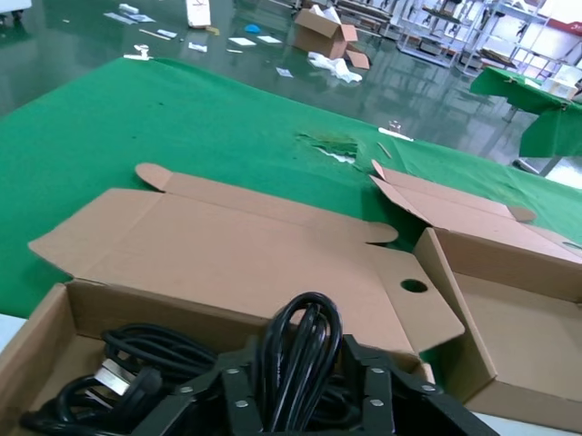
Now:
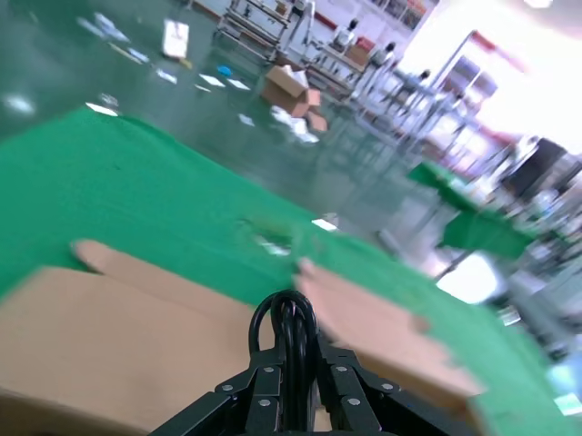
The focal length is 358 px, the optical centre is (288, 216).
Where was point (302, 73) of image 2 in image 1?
[332, 9]
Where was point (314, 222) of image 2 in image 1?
[376, 130]
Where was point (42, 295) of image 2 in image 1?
[106, 209]
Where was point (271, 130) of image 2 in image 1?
[312, 78]
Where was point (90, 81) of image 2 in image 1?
hidden
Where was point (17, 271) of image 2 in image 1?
[82, 197]
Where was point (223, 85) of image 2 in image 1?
[254, 44]
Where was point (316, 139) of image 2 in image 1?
[360, 77]
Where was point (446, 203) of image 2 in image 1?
[518, 111]
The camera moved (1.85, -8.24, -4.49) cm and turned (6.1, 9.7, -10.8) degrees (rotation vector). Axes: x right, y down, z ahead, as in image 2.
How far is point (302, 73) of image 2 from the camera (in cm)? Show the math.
Same point in image 1: (332, 9)
Lens distortion: small
Without the rotation = (332, 9) rotated by (-6.1, -9.7, 10.8) degrees = (303, 65)
Parallax in y = 65 − 73 = -8 px, too small to triangulate
Depth ≈ 461.7 cm
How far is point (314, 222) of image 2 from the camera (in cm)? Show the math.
Same point in image 1: (376, 130)
Lens distortion: small
Without the rotation = (376, 130) rotated by (-6.1, -9.7, 10.8) degrees = (323, 183)
Parallax in y = 183 − 222 = -39 px
Pixels from centre = 183 − 216 = -33 px
Depth = (focal length × move down − pixels from centre × move ahead) / parallax = (358 × (-8.24) − (-33) × (-4.49)) / (-39) = (-2949.92 − 148.17) / (-39) = -3098.09 / (-39) = 79.4 cm
